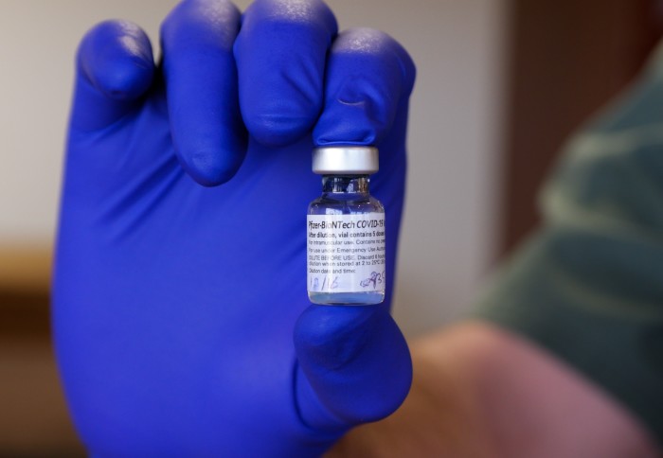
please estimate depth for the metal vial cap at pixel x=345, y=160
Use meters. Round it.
Roughly 0.24 m.

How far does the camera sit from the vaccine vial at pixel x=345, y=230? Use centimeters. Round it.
Its depth is about 24 cm.

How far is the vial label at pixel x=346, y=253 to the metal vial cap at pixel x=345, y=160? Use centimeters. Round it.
Close to 2 cm.

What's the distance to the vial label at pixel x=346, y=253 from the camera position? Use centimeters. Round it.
About 24 cm from the camera.

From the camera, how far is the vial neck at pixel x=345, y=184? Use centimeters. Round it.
The vial neck at pixel x=345, y=184 sits about 25 cm away.

